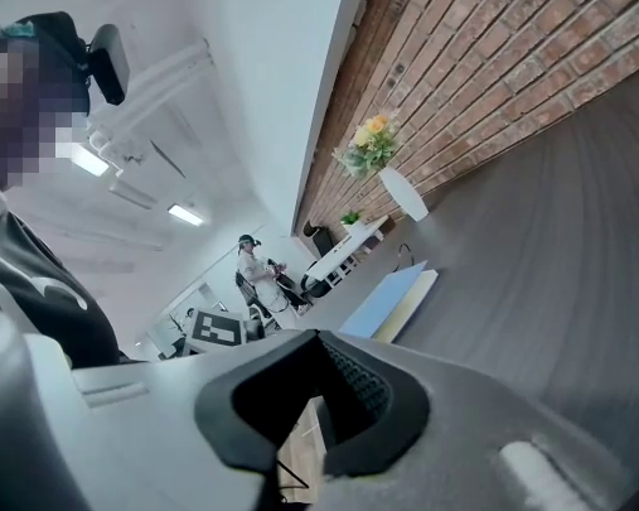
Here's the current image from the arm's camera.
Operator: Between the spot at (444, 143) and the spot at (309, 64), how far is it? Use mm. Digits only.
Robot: 624
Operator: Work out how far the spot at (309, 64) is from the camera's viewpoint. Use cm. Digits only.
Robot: 56.7
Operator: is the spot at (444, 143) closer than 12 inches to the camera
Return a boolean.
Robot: False
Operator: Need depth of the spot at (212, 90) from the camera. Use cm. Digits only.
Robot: 160.3
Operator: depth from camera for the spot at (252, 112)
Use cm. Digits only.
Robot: 131.5
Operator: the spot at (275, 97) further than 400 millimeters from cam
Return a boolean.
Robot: True
